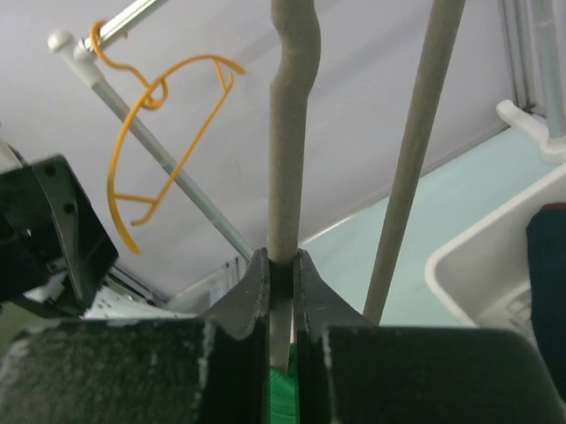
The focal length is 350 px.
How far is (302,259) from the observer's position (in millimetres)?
123

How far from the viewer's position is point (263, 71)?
2.159 feet

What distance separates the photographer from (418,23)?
25.50 inches

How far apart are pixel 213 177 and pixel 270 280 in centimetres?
69.1

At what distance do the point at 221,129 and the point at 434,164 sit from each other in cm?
48.7

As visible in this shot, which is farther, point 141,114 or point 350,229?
point 350,229

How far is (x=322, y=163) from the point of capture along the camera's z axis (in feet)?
2.58

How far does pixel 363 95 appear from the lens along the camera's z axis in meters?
0.71

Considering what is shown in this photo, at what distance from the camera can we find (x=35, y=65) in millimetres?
606

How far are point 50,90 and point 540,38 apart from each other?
0.81m

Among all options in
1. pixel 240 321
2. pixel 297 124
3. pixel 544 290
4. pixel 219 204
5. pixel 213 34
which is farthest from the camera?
pixel 219 204

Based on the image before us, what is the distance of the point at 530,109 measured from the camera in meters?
0.76

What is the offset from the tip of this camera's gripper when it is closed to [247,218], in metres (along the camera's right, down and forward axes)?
(-0.095, -0.006, 0.693)

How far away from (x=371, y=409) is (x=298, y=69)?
0.08m

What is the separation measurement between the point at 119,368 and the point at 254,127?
2.341ft

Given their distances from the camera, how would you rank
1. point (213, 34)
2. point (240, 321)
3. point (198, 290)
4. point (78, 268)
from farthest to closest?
point (198, 290) > point (213, 34) > point (78, 268) > point (240, 321)

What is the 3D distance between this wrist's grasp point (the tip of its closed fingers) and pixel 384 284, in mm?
61

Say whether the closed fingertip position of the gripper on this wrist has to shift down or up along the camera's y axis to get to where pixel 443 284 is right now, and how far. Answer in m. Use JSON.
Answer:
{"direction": "down", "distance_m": 0.070}

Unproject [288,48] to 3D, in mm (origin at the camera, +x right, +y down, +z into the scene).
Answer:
(0, -43, 88)

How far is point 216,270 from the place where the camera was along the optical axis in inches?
36.41

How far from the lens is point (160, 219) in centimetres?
81.7

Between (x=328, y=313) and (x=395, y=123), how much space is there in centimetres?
75.0

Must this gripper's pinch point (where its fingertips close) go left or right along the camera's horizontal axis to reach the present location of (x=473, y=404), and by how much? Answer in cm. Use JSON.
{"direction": "right", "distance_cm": 1.7}

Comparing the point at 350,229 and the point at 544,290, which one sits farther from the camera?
the point at 350,229

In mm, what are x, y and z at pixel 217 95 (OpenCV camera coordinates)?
(-134, -230, 670)

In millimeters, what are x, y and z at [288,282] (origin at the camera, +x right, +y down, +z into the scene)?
(1, 20, 102)

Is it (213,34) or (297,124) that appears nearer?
(297,124)
